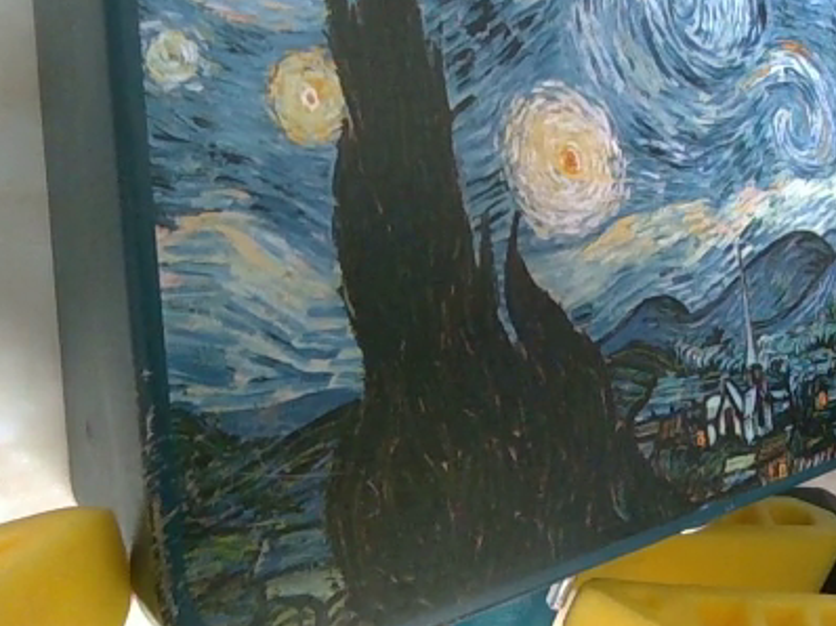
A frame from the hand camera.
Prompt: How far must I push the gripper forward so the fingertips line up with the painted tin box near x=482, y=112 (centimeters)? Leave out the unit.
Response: 4.3

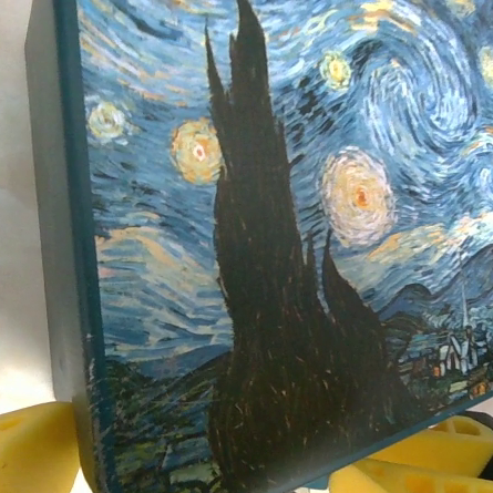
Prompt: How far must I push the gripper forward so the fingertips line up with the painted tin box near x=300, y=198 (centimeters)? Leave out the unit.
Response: 2.3

